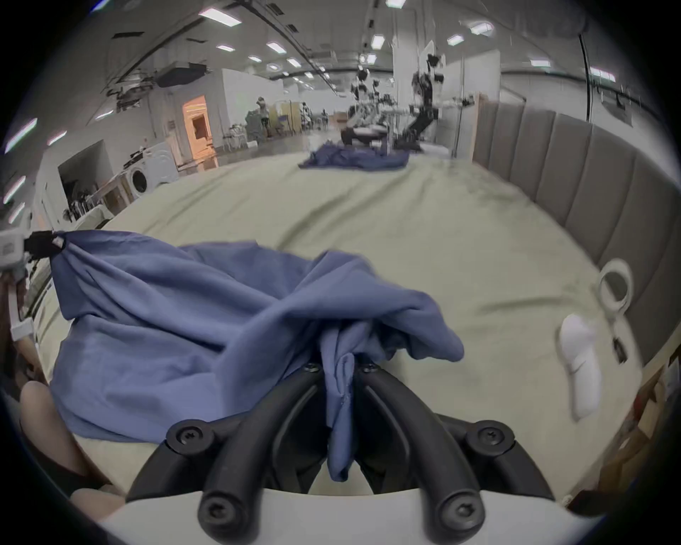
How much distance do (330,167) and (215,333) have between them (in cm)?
59.2

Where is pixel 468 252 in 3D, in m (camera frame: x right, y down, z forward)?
(0.191, -0.031, 0.262)

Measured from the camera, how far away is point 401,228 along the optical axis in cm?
30.5

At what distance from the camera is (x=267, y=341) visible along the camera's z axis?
103 millimetres

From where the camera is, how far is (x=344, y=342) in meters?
0.102

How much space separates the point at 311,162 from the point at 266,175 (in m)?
0.156

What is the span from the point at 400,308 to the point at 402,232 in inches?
8.70

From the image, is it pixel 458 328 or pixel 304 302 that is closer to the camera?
pixel 304 302

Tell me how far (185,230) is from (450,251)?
0.493m

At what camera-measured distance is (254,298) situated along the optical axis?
0.146 metres

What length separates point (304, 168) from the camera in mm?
594

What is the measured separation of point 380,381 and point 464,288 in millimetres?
191

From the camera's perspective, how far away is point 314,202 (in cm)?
38.0

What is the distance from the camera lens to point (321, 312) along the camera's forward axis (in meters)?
0.103

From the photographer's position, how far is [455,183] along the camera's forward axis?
48.8cm

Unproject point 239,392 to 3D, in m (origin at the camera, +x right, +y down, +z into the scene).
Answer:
(-0.059, 0.071, 0.096)

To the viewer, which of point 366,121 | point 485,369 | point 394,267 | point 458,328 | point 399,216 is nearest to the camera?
point 485,369

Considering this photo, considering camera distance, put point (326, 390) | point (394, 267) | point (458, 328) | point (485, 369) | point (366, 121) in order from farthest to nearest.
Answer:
point (366, 121), point (394, 267), point (458, 328), point (485, 369), point (326, 390)

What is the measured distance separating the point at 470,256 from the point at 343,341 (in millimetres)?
251

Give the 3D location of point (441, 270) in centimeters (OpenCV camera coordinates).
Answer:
(12.8, -0.3, 23.7)

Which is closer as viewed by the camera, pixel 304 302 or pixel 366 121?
pixel 304 302

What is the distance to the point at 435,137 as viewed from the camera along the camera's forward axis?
3.171m

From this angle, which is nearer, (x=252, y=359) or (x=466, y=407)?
(x=252, y=359)
